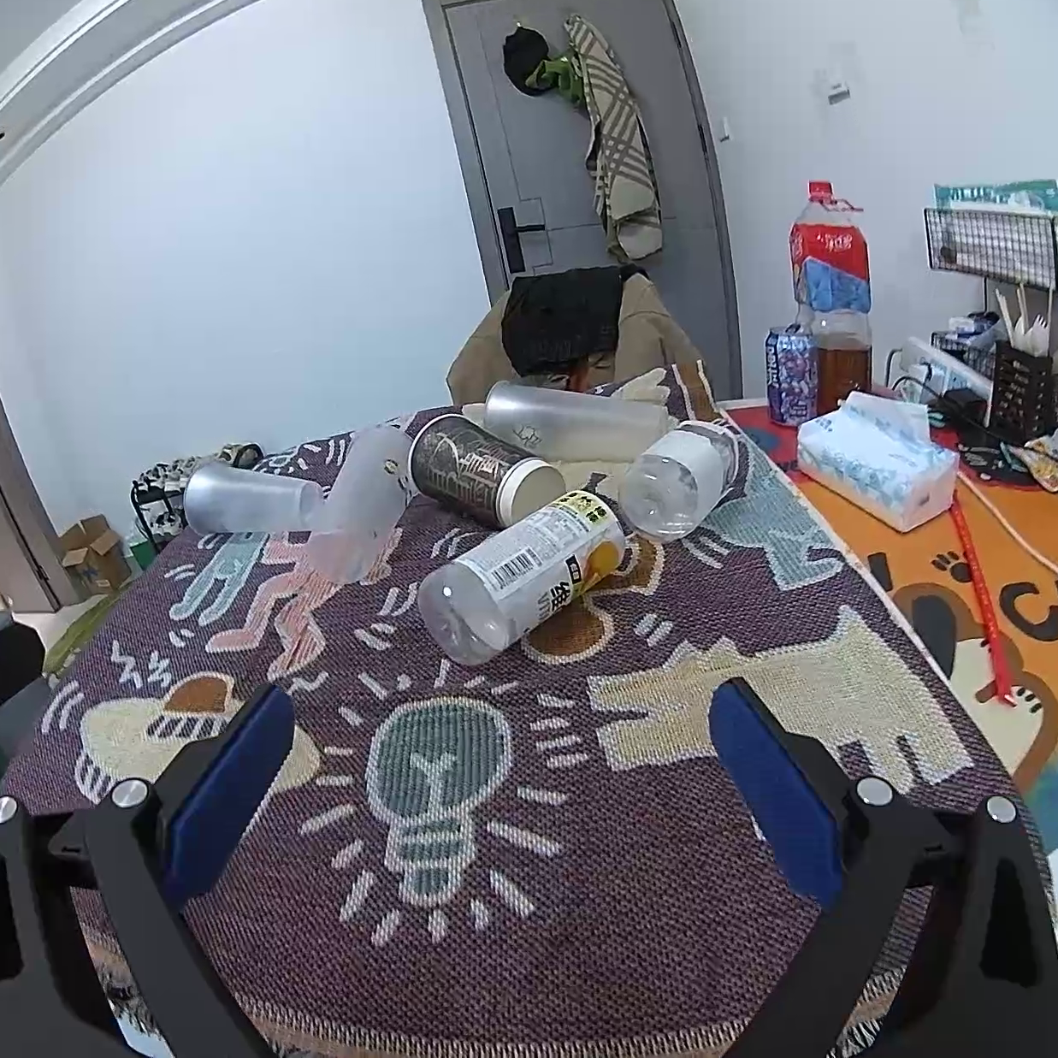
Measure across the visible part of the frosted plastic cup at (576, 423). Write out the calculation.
Real span ≈ 7.3 cm
Opposite edges: (572, 460), (581, 393)
Span in pixels = sqrt((581 - 572)^2 + (460 - 393)^2) = 68 px
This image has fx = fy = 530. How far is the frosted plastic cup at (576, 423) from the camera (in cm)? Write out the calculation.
Depth = focal length * real span / span in pixels = 530 * 7.3 / 68 = 56.9 cm
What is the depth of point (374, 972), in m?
0.160
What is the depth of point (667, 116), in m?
1.352
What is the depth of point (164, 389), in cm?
188.2
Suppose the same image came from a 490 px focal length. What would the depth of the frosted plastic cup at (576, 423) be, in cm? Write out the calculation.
Depth = focal length * real span / span in pixels = 490 * 7.3 / 68 = 52.6 cm
